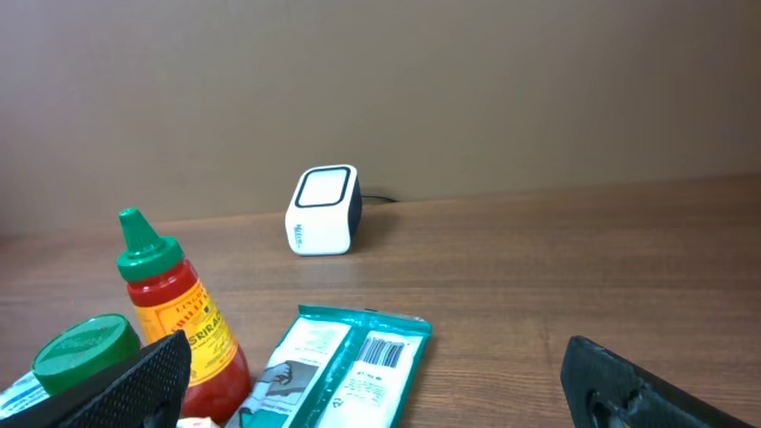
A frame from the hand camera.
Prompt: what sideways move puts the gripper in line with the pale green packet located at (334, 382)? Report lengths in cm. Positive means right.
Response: -3.4

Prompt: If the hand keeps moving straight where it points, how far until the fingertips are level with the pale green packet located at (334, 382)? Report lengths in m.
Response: 0.149

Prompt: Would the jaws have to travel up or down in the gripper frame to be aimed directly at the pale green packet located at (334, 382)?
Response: down

